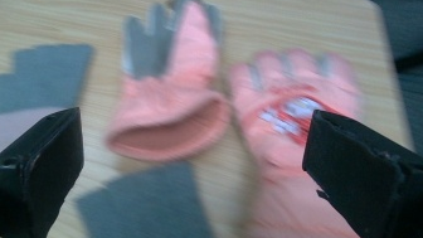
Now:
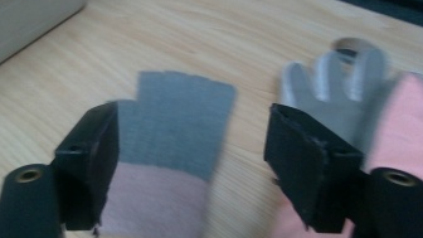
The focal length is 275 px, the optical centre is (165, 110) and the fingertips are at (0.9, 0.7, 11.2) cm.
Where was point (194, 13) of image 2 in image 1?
[57, 2]
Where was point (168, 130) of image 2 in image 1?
[39, 84]
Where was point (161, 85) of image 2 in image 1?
[33, 57]
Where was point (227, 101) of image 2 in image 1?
[85, 56]
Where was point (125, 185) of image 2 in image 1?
[4, 127]
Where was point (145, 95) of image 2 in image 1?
[19, 67]
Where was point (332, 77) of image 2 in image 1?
[157, 20]
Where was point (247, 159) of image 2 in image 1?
[103, 90]
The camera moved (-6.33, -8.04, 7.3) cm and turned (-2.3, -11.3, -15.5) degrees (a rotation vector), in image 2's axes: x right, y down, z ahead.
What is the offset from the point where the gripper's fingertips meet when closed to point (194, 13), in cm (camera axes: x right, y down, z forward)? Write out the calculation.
In image 1: (57, 2)
Lens distortion: small
With the camera's turn undone = (57, 2) rotated by (2.3, 11.3, 15.5) degrees = (146, -23)
Disparity in x = 146 - 194 = -48 px
Pixels from centre = 146 - 165 = -19 px
Depth = (focal length * move right - pixels from centre * move ahead) / disparity = (275 * (-6.33) - (-19) * 7.3) / (-48) = (-1740.75 - (-138.7)) / (-48) = -1602.05 / (-48) = 33.4 cm
Right of the camera: about 3.5 cm
Down from the camera: about -11.9 cm
From the fingertips = (right, down, depth) - fingertips = (3.5, -11.9, 33.4) - (0.9, 0.7, 11.2) = (2.6, -12.6, 22.2) cm
Between the fingers? no
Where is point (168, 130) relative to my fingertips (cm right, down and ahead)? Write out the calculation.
In image 1: (39, 84)
Lens distortion: small
With the camera's turn undone = (39, 84) rotated by (2.3, 11.3, 15.5) degrees = (111, 51)
Disparity in y = 51 - 130 = -79 px
Pixels from centre = 51 - 110 = -59 px
Depth = (focal length * move down - pixels from centre * move ahead) / disparity = (275 * (-8.04) - (-59) * 7.3) / (-79) = (-2211 - (-430.7)) / (-79) = -1780.3 / (-79) = 22.5 cm
Right of the camera = (x - centre x) * depth / focal length = (168 - 165) * 22.5 / 275 = 0.2 cm
Down from the camera = (y - centre y) * depth / focal length = (130 - 110) * 22.5 / 275 = 1.6 cm
From the fingertips = (right, down, depth) - fingertips = (0.2, 1.6, 22.5) - (0.9, 0.7, 11.2) = (-0.7, 0.9, 11.3) cm
Between the fingers? no
